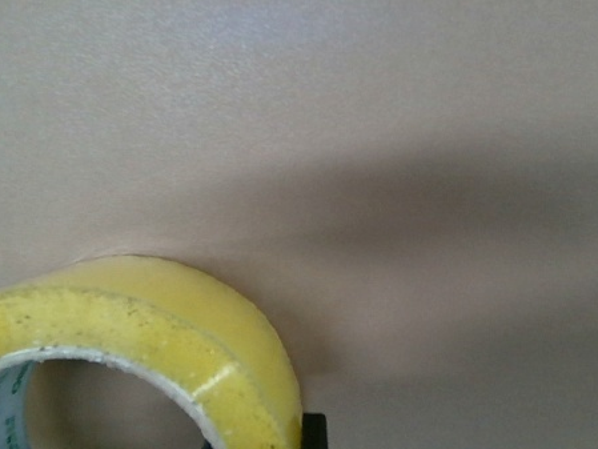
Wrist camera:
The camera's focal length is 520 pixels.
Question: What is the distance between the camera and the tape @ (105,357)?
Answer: 0.116 m

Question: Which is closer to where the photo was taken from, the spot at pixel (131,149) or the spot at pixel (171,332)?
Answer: the spot at pixel (171,332)

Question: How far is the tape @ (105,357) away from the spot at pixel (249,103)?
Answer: 0.081 m

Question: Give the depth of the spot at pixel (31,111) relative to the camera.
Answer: 0.162 m

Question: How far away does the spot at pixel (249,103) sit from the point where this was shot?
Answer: 0.154 m

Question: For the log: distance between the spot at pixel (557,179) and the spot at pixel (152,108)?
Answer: 0.120 m

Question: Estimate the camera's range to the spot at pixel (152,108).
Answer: 0.157 m

